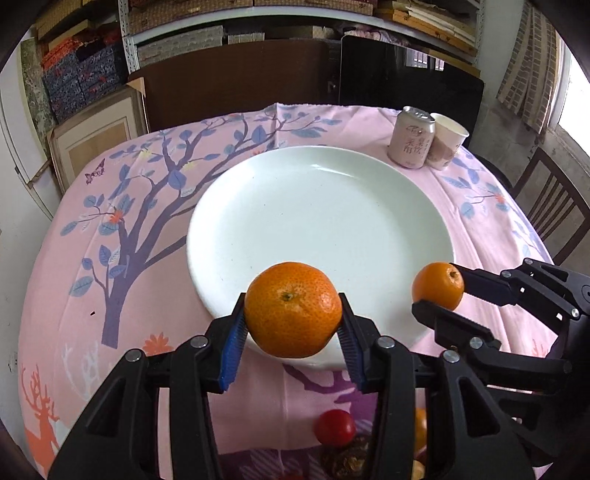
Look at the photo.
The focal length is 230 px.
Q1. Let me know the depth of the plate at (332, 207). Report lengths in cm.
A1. Roughly 24.7 cm

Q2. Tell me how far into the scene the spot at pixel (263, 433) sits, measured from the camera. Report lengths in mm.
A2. Roughly 121 mm

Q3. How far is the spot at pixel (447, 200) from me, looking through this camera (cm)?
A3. Roughly 27.0 cm

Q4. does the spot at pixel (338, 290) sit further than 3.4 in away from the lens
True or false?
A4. True

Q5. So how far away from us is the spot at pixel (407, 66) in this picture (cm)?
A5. Roughly 159.1 cm

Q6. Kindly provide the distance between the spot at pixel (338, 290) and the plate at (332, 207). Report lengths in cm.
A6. Roughly 9.9 cm

